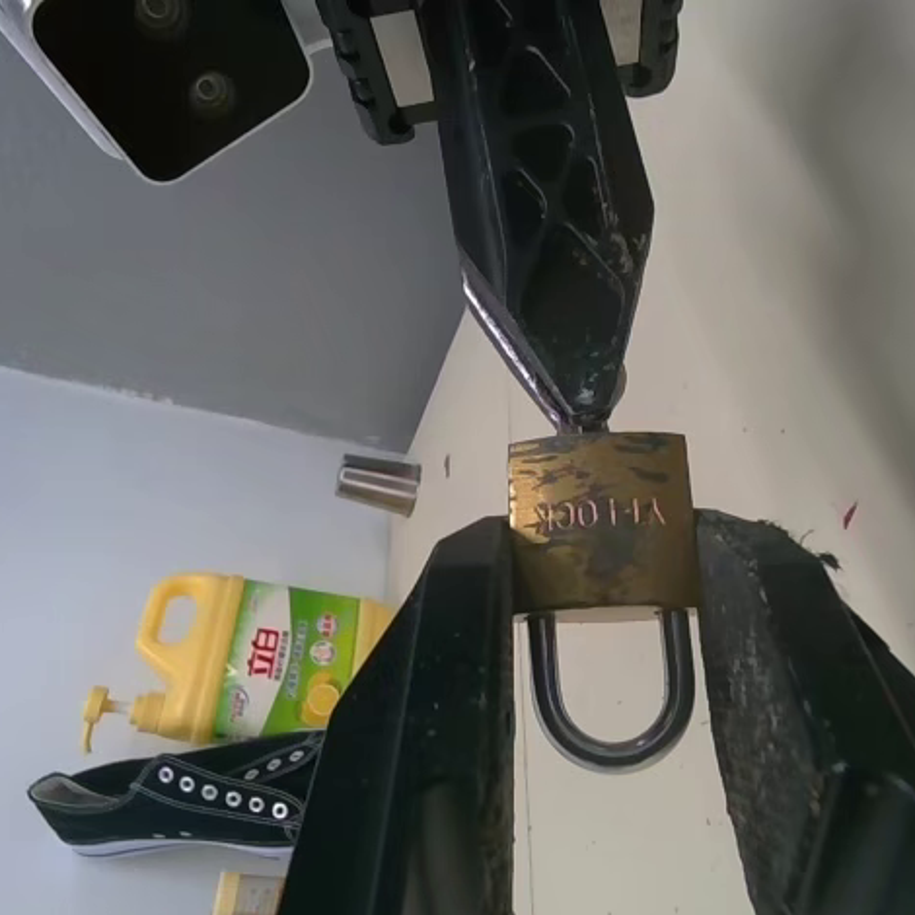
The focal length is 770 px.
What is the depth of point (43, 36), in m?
0.121
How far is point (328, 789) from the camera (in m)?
0.061
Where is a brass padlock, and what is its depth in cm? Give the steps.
Pixel: (600, 512)
Edge pixels: (598, 433), (615, 769)
Size in the image = √((615 − 598)² + (769 − 433)²) = 336 px
Real size ≈ 4.4 cm
Depth = focal length × real size ÷ size in the image = 770 × 4.4 ÷ 336 = 10.1 cm
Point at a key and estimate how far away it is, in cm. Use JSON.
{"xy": [514, 347], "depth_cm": 10.6}
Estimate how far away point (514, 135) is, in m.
0.106
